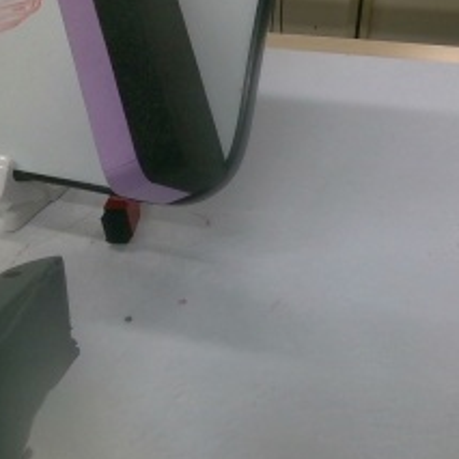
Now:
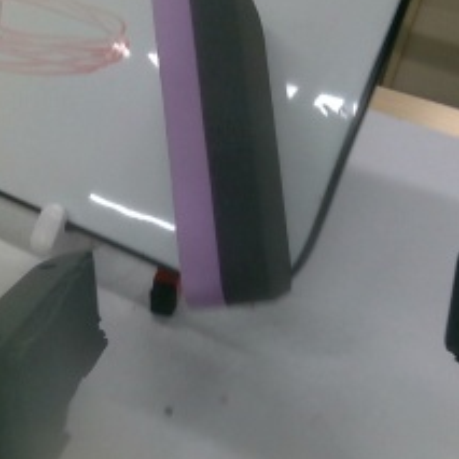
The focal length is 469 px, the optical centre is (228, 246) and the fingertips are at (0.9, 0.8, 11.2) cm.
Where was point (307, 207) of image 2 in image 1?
[229, 98]
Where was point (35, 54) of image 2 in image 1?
out of view
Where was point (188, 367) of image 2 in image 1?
[146, 281]
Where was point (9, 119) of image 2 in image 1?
out of view
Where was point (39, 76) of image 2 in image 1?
out of view
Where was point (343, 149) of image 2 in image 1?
[253, 44]
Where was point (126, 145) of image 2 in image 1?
[57, 86]
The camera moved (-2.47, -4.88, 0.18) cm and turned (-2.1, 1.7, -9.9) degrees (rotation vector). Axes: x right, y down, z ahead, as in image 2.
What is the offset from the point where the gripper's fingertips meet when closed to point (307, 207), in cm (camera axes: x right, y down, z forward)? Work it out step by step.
Match in image 1: (229, 98)
Lens distortion: small
Without the rotation = (229, 98) rotated by (2.1, -1.7, 9.9) degrees = (242, 80)
Disparity in y = 80 − 207 = -127 px
Pixels from centre = 80 − 246 = -166 px
Depth = (focal length × move down − pixels from centre × move ahead) / disparity = (469 × (-4.88) − (-166) × 0.18) / (-127) = (-2288.72 − (-29.88)) / (-127) = -2258.84 / (-127) = 17.8 cm
Right of the camera = (x − centre x) × depth / focal length = (307 − 228) × 17.8 / 469 = 3.0 cm
Down from the camera = (y − centre y) × depth / focal length = (207 − 246) × 17.8 / 469 = -1.5 cm
From the fingertips = (right, down, depth) − fingertips = (3.0, -1.5, 17.8) − (0.9, 0.8, 11.2) = (2.1, -2.3, 6.6) cm
Between the fingers? no
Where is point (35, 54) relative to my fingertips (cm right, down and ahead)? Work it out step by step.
Match in image 1: out of view, so can't triangulate
Depth by eye ≈ 21.5 cm
Right of the camera = (x − centre x) × depth / focal length = (35 − 228) × 21.5 / 469 = -8.8 cm
Down from the camera = (y − centre y) × depth / focal length = (54 − 246) × 21.5 / 469 = -8.8 cm
From the fingertips = (right, down, depth) − fingertips = (-8.8, -8.8, 21.5) − (0.9, 0.8, 11.2) = (-9.7, -9.6, 10.3) cm
Between the fingers? no
